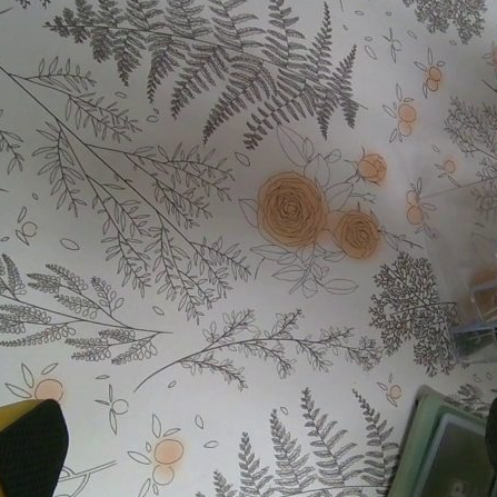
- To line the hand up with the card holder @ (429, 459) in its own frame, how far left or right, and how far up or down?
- right by 3.5 inches, down by 5.2 inches
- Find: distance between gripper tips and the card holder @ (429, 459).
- 7.4 inches
